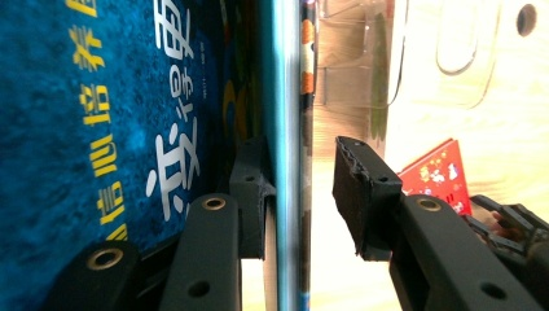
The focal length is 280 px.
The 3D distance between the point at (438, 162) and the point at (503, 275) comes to 44 centimeters.
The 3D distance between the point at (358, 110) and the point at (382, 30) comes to 13 centimeters.
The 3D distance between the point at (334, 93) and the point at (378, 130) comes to 7 centimeters.
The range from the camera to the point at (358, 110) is 37 centimeters.
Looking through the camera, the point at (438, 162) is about 43 centimeters away.
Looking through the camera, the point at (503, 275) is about 5 centimeters away.
